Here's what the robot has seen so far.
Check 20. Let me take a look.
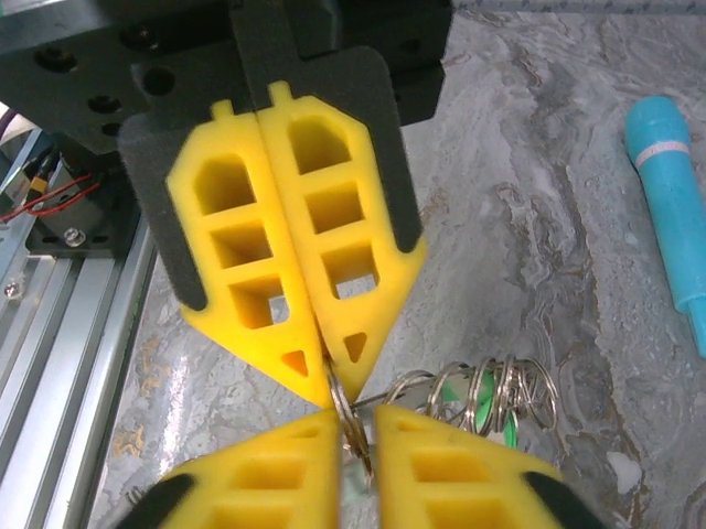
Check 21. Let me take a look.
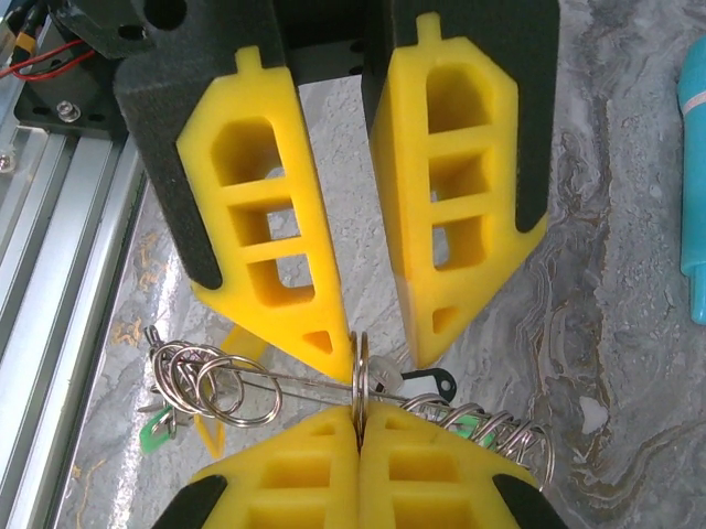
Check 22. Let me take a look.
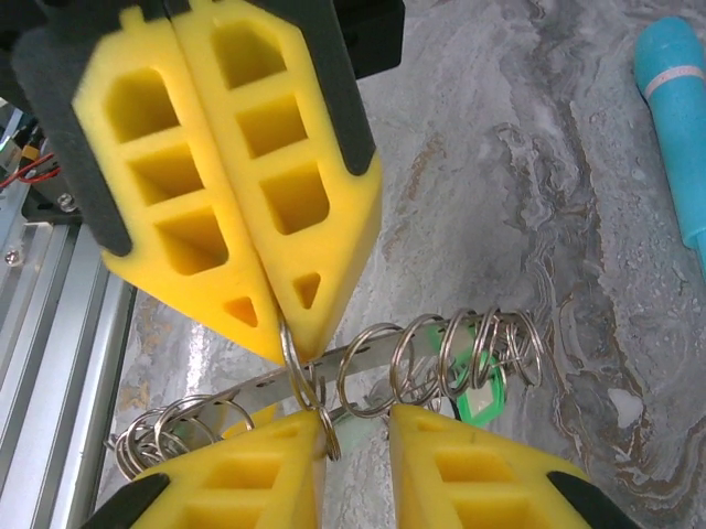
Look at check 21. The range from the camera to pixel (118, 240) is 0.265 meters.
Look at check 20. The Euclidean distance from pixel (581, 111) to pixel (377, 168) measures 0.429 meters.
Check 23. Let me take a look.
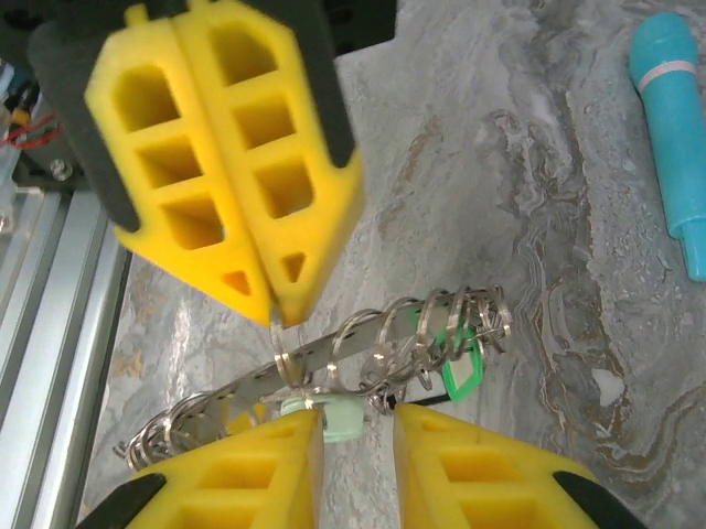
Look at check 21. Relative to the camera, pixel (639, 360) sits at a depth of 0.275 meters.
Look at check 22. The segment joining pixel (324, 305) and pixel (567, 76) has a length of 0.395 meters.
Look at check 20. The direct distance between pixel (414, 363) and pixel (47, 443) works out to 0.216 meters.
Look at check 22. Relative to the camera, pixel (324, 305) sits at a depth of 0.079 meters.
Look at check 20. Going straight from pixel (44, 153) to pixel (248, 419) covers 0.292 meters.
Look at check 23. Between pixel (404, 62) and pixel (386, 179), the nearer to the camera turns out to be pixel (386, 179).
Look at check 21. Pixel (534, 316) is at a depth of 0.277 meters.
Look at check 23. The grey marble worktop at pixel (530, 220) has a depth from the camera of 0.304 meters.
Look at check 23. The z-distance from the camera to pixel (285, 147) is 0.082 meters.
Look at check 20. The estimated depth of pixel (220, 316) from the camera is 0.086 meters.
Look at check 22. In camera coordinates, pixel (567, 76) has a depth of 0.376 meters.
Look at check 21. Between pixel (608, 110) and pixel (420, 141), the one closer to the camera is pixel (420, 141).
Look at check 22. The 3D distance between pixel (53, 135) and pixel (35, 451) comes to 0.241 meters.
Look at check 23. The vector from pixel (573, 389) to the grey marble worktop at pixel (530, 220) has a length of 0.117 meters.
